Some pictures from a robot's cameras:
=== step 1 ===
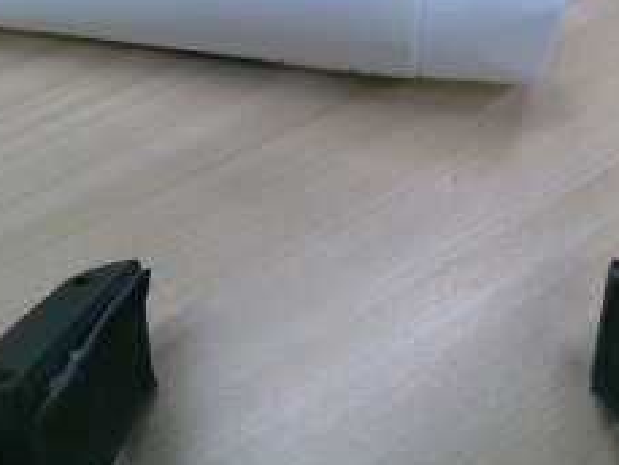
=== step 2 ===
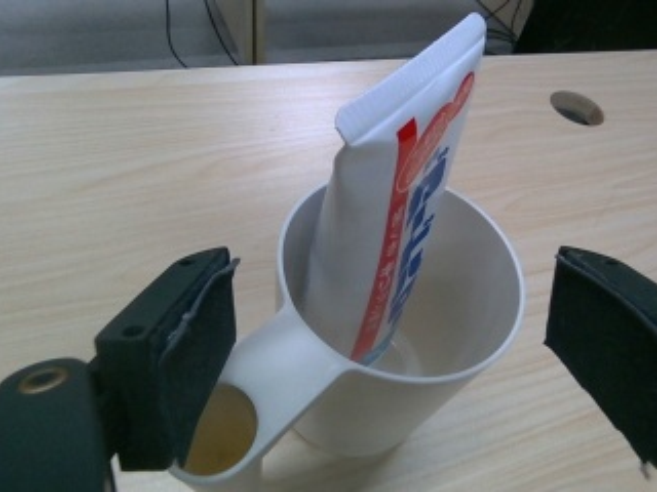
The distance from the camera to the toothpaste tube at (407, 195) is 110 mm.
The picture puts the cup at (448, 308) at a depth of 181 mm.
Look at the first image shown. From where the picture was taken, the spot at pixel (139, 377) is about 88 mm away.
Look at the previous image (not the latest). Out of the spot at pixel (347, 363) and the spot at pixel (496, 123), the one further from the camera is the spot at pixel (496, 123).
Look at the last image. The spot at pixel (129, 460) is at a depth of 70 mm.
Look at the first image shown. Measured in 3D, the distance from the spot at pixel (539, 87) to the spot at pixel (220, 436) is 106 mm.
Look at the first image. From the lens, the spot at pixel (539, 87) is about 140 mm away.
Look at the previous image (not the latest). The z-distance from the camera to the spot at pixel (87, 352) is 70 mm.
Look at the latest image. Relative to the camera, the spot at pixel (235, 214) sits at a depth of 260 mm.
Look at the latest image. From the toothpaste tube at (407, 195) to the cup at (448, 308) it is 86 mm.
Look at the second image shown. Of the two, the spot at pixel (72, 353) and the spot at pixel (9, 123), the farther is the spot at pixel (9, 123).
